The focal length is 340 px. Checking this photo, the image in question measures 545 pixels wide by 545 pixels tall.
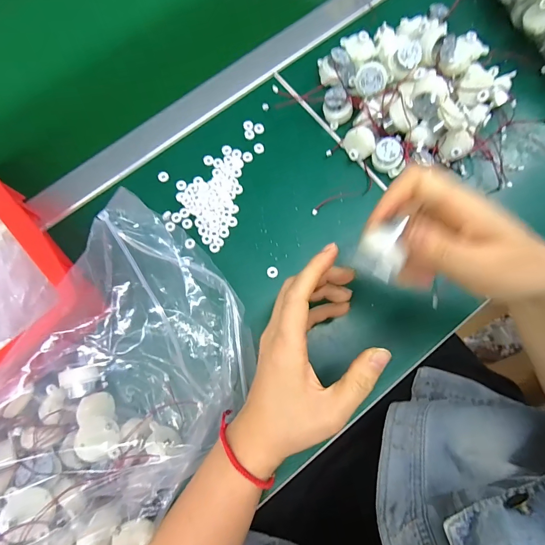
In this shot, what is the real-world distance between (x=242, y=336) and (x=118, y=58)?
65.0 cm

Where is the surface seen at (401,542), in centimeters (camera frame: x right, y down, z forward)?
(10.0, 20.9, 26.3)

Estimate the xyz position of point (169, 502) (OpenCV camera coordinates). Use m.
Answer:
(-0.082, 0.183, 0.271)

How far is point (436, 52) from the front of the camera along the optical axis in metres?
0.342

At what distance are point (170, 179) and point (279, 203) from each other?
12.4cm

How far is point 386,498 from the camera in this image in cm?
32.5

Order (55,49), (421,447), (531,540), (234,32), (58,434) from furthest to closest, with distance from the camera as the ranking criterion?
1. (234,32)
2. (55,49)
3. (421,447)
4. (58,434)
5. (531,540)

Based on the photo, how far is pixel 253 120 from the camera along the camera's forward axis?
0.389 meters

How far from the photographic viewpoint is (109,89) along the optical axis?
0.682 meters

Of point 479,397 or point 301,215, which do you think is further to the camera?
point 479,397

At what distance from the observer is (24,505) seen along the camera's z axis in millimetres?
242

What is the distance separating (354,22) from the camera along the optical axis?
0.413 metres

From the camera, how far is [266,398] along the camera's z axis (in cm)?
24.4

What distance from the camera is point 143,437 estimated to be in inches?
11.48

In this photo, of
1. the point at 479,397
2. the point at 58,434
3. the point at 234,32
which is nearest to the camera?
the point at 58,434

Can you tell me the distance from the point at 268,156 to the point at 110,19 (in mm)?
502

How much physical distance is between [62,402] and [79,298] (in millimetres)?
108

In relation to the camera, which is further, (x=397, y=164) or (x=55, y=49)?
(x=55, y=49)

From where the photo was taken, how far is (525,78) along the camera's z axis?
41.0 cm

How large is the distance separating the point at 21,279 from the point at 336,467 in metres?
0.411

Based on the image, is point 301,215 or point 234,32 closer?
point 301,215

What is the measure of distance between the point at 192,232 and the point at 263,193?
8.7 centimetres

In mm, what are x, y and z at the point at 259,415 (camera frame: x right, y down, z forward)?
(-9, 105, 248)
